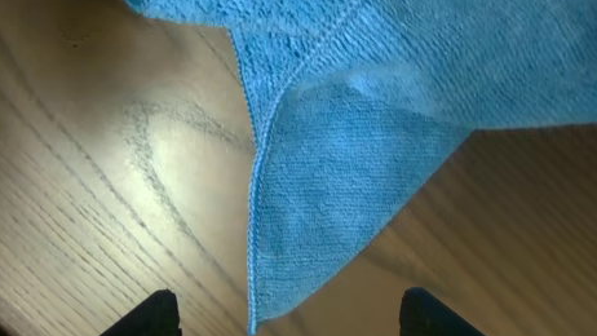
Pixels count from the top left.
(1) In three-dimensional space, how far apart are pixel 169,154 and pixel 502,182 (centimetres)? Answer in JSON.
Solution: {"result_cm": 15.9}
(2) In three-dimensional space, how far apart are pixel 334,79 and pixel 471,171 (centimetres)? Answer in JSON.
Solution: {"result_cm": 8.1}
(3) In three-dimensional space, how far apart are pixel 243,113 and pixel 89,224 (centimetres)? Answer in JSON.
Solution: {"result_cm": 10.6}
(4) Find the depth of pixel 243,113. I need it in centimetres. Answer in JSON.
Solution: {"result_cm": 20.0}
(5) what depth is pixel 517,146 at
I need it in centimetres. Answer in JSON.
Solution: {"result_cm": 19.0}
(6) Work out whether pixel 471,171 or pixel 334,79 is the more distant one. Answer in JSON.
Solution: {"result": "pixel 471,171"}
